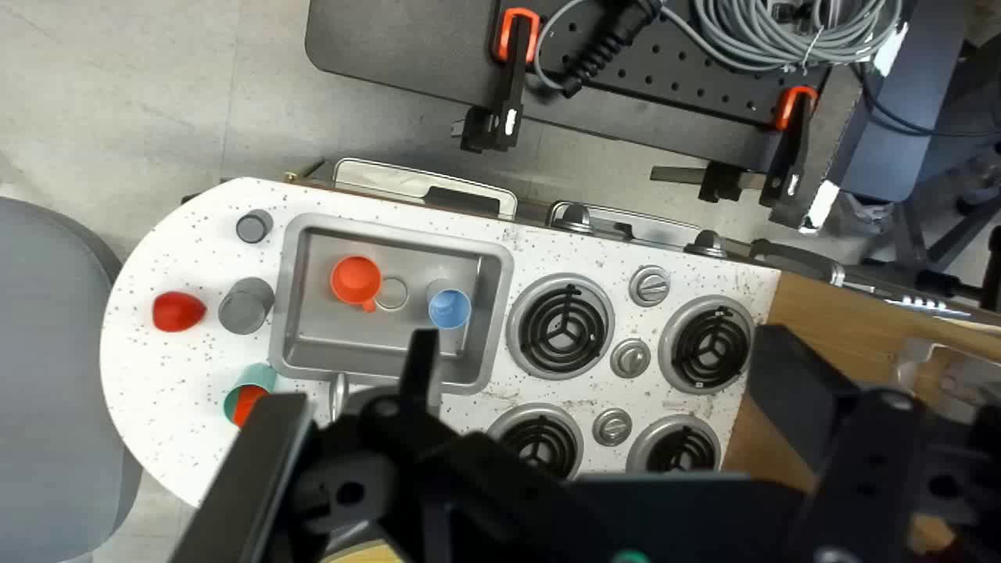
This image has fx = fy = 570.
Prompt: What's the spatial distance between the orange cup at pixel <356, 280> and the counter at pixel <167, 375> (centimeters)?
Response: ~22.0 cm.

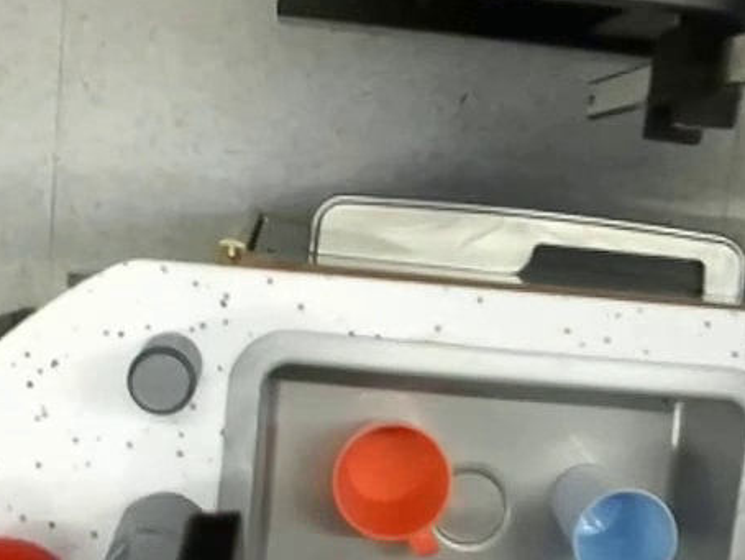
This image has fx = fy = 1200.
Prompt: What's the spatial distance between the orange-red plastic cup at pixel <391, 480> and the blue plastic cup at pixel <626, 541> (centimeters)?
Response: ~11.2 cm.

